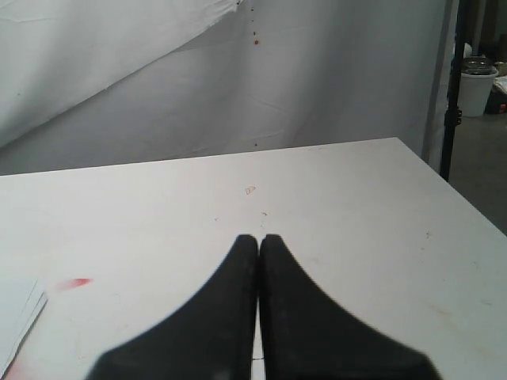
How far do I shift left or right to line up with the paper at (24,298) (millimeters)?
The side-to-side move that centers the gripper on the paper at (24,298) is 225mm to the left.

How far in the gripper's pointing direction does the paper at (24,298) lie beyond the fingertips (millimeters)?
The forward distance from the fingertips along the approach axis to the paper at (24,298) is 224mm.

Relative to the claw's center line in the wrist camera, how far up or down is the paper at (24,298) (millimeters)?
The TCP, moving up or down in the tool frame to center on the paper at (24,298), needs to go 178mm down.

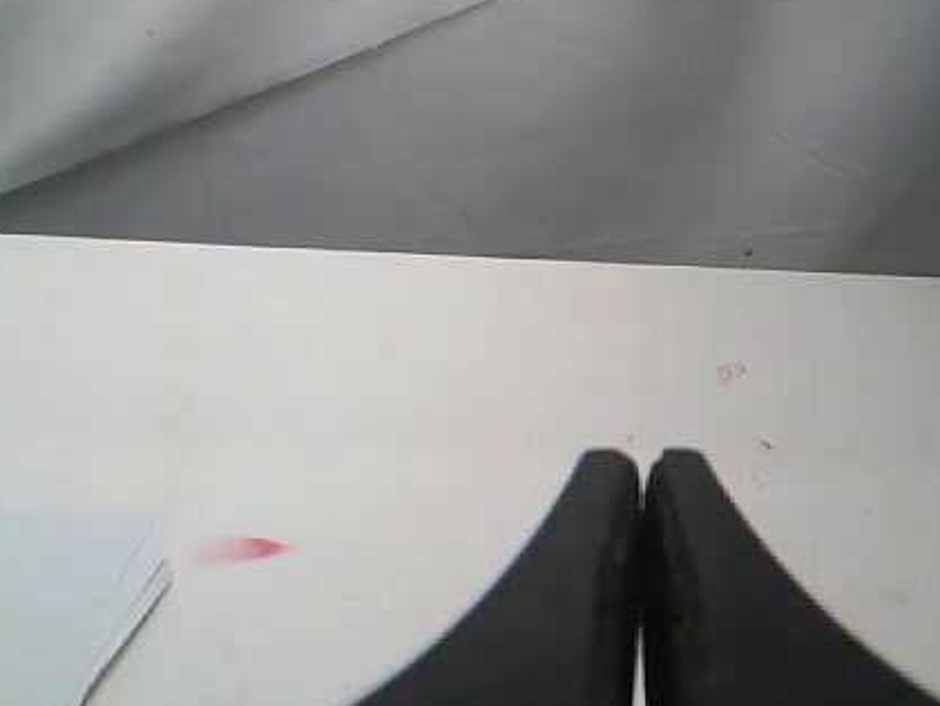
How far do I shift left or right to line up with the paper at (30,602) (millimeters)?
The side-to-side move that centers the gripper on the paper at (30,602) is 211mm to the left.

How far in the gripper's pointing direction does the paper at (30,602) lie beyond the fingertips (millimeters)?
The forward distance from the fingertips along the approach axis to the paper at (30,602) is 233mm.

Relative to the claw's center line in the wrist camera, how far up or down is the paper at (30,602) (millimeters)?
The TCP, moving up or down in the tool frame to center on the paper at (30,602), needs to go 173mm down.

